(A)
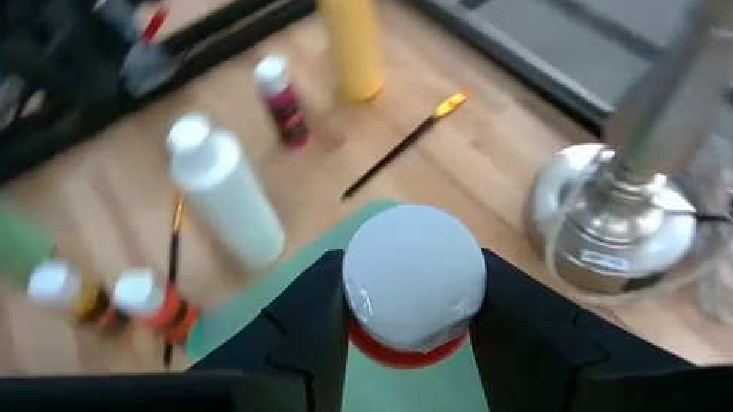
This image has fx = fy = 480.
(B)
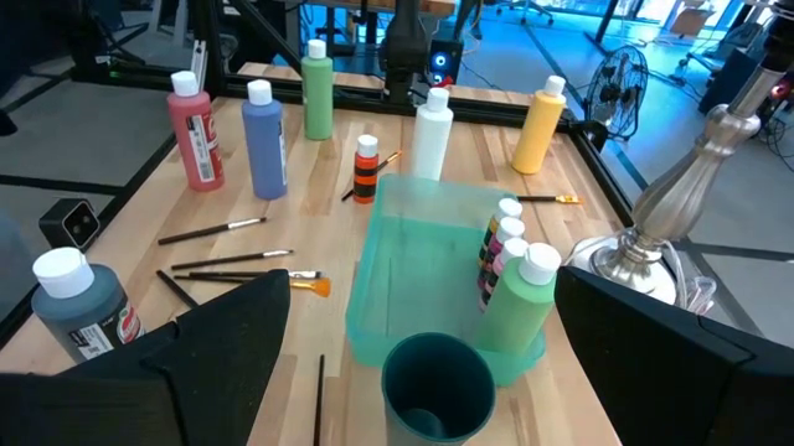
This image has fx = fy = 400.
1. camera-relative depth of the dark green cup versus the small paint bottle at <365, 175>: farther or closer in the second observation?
closer
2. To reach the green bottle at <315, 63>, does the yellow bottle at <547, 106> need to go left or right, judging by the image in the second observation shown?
left
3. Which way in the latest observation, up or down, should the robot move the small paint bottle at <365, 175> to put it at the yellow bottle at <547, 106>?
up
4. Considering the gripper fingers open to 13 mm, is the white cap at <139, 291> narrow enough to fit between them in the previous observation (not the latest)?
no
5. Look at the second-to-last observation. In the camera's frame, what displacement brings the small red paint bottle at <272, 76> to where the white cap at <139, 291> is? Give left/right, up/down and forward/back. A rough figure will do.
left 68 mm, down 169 mm and back 107 mm
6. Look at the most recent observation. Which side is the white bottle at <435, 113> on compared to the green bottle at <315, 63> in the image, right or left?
right
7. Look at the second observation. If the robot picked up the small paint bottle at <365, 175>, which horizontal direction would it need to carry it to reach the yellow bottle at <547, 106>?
right
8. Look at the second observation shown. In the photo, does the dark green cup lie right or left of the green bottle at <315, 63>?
right
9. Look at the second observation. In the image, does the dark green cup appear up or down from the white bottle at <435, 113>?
down
